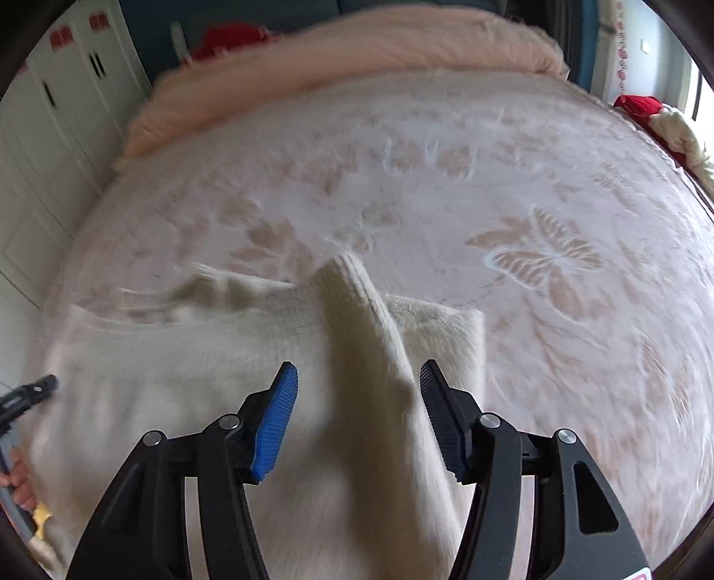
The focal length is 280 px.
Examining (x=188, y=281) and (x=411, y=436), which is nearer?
(x=411, y=436)

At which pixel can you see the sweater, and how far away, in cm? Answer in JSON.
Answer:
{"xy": [177, 357], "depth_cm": 18.6}

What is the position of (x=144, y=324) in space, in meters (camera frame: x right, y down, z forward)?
(-0.222, 0.025, 0.222)

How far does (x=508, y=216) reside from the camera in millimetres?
228

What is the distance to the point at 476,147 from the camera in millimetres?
308

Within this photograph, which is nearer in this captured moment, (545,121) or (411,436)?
(411,436)

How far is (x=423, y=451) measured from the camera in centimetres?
11.2

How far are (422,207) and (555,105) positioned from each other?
0.609m

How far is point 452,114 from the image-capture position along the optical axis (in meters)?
0.381

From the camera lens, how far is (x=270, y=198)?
300 mm

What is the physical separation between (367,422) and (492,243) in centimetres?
17.6

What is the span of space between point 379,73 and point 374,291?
791mm

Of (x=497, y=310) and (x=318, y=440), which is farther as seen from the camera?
(x=497, y=310)

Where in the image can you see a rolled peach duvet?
(357, 52)

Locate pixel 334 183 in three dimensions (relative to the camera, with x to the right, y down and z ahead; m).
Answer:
(-0.029, -0.134, 0.296)

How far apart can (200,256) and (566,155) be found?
518mm

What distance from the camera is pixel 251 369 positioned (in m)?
0.170

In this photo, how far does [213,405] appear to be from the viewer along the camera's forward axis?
15.6cm

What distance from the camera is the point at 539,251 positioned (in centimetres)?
20.2
